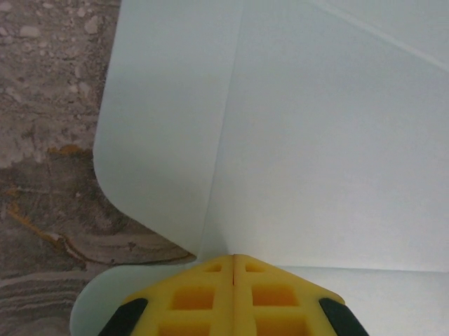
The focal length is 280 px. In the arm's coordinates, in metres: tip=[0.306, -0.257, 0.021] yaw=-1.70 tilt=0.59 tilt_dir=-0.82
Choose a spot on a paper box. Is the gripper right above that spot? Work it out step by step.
Paper box: at (316, 140)
Where the gripper would land: (226, 266)
Offset right in the image ≈ 0.037 m
Offset up in the image ≈ 0.046 m
Image right, in the arm's axes = (cos(yaw), sin(yaw)) = (cos(-1.70), sin(-1.70)) = (-0.129, -0.992)
Image up, in the arm's axes = (-sin(yaw), cos(yaw)) = (0.992, -0.129)
Move = offset right * image right + offset up * image up = 0.037 * (-0.129, -0.992) + 0.046 * (0.992, -0.129) = (0.041, -0.043) m
New position = tip + move = (0.306, -0.257) + (0.041, -0.043) = (0.347, -0.300) m
Length of the move = sqrt(0.041^2 + (-0.043)^2) = 0.059 m
Lined up (within 0.02 m)? 0.059 >= 0.02, so no
